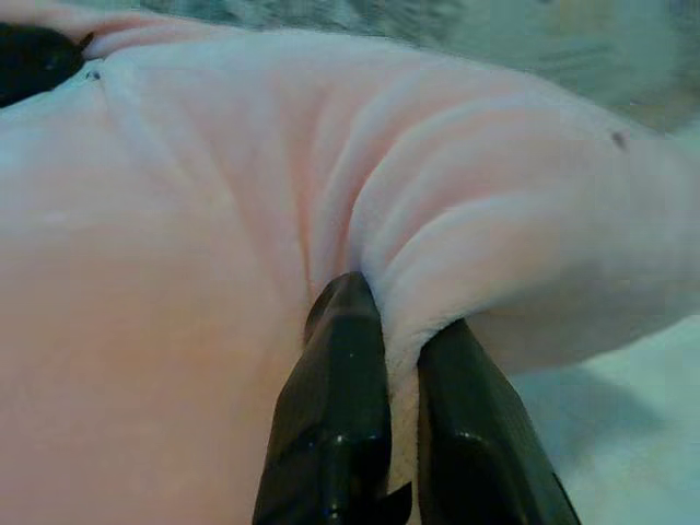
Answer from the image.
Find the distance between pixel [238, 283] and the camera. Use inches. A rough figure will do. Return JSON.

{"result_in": 4}

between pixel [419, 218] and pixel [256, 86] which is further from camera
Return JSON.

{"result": "pixel [256, 86]"}

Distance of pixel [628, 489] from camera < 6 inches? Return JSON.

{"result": false}

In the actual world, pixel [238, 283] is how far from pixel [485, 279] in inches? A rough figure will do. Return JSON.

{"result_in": 2}

